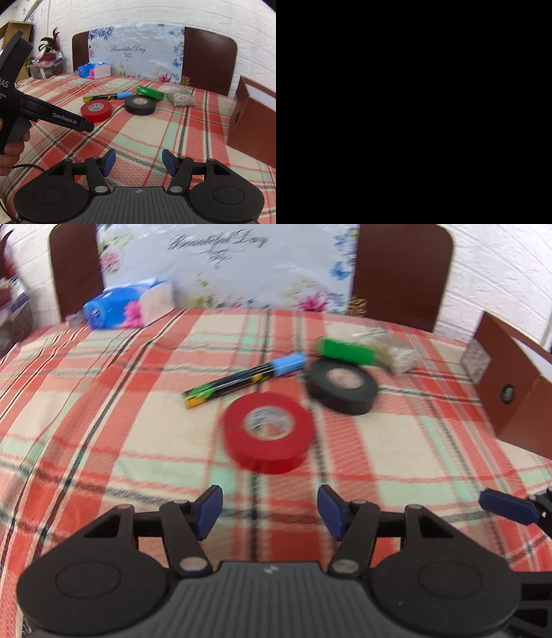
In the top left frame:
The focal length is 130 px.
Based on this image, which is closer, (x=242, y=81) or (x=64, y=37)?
(x=242, y=81)

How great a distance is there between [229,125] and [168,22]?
1.368 ft

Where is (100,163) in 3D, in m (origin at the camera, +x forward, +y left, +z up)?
(0.097, 0.033, -0.034)

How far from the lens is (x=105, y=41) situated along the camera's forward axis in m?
0.489

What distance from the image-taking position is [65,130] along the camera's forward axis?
0.807 ft

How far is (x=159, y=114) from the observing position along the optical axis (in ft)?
0.992

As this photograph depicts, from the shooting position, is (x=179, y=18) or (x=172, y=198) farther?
(x=179, y=18)

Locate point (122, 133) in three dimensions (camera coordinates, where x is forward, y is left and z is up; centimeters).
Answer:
(24.6, 3.6, -2.4)

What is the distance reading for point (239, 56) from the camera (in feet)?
1.125

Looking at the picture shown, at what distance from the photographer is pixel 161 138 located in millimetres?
236

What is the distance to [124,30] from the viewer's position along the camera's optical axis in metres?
0.439

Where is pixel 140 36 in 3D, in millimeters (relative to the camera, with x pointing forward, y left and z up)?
(433, 0, 341)

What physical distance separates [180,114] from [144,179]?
0.629 ft

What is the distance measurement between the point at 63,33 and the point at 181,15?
2.240 feet

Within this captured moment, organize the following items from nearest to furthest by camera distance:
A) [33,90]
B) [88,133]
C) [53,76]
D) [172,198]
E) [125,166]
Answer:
[172,198]
[125,166]
[88,133]
[33,90]
[53,76]

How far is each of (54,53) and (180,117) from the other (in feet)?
2.644

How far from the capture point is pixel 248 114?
5.99 inches

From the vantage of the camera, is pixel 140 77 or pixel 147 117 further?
pixel 140 77

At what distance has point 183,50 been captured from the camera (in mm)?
408

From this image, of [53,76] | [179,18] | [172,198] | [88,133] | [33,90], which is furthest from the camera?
[53,76]

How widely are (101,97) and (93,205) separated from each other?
0.326m

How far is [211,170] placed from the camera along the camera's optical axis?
0.230 ft

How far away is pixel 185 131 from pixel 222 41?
1.250 ft
